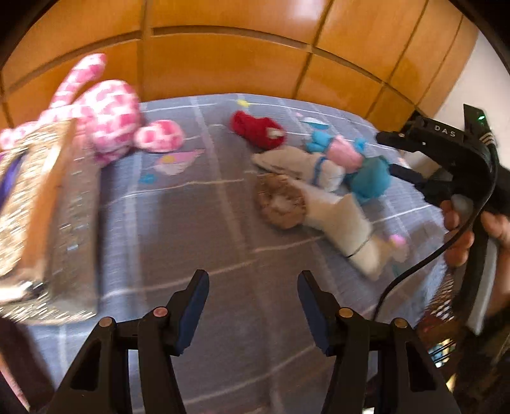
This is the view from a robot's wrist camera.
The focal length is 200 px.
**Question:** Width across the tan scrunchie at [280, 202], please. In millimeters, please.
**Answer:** Close to 50 mm.

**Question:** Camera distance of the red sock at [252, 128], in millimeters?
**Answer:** That's 268 mm.

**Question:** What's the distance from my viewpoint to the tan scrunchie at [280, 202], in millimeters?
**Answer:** 215 mm.

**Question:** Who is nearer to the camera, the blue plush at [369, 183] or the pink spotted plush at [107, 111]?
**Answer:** I'd say the pink spotted plush.

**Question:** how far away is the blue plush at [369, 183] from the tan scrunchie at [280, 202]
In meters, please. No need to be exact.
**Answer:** Somewhere around 0.15 m.

